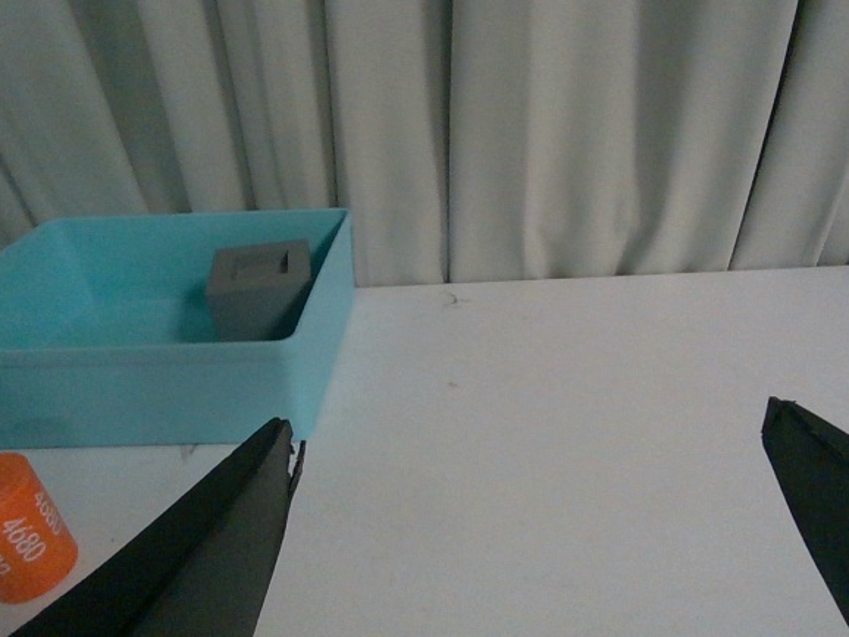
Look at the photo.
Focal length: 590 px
lateral move to align with the orange cylinder at (24, 526):
Left 25.7 cm
the orange cylinder at (24, 526) axial distance ahead of gripper:
14.4 cm
the orange cylinder at (24, 526) up/down offset (gripper frame):
Down 21.4 cm
